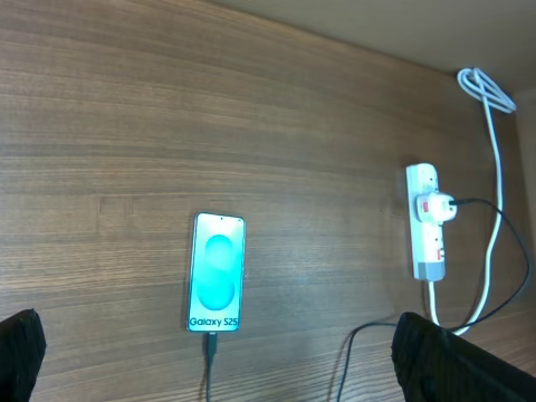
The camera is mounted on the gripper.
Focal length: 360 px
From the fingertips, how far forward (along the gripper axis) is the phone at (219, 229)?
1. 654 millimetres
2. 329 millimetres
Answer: 2
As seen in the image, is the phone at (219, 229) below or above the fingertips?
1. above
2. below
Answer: 1
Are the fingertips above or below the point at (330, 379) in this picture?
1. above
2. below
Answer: 1
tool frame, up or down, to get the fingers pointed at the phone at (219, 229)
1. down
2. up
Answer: 1
